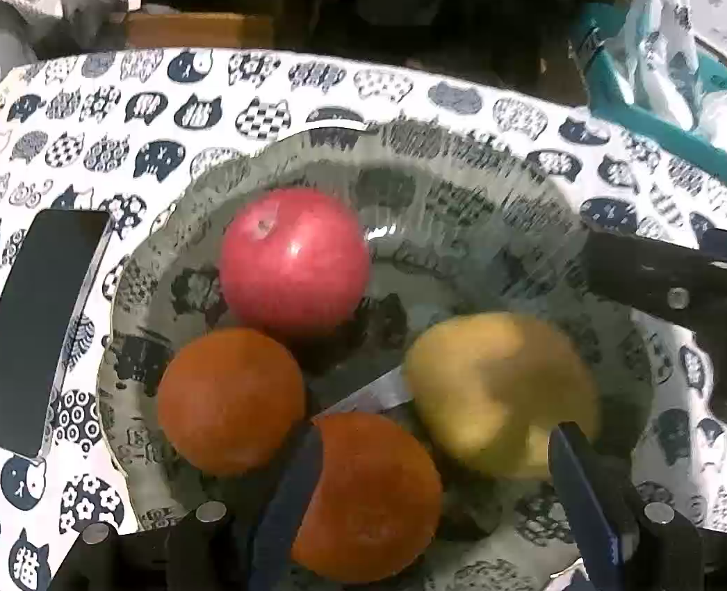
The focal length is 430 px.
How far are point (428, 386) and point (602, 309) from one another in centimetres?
11.2

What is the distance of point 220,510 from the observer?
0.076 meters

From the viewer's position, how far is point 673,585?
42mm

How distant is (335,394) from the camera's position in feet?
0.677

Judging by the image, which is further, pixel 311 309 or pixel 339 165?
pixel 339 165

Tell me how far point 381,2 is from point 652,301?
467 millimetres

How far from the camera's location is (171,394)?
0.154 m

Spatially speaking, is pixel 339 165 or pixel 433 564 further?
pixel 339 165

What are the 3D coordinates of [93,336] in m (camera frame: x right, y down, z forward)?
(-0.161, 0.021, 0.215)

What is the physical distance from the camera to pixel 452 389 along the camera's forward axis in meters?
0.162

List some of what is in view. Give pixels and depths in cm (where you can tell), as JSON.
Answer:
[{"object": "red apple", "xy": [295, 263], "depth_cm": 17.5}, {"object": "yellow pear", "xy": [499, 392], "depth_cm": 15.3}, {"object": "black phone", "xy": [37, 334]}, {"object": "patterned bowl", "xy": [491, 174]}]

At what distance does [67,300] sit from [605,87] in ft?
1.763

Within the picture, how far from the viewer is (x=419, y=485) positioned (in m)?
0.148

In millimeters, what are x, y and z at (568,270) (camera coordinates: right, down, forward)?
(114, -15, 218)

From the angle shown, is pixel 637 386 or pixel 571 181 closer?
pixel 637 386

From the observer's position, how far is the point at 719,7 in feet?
1.295

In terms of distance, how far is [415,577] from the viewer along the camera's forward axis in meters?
0.164

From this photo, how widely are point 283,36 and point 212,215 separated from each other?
0.557 meters
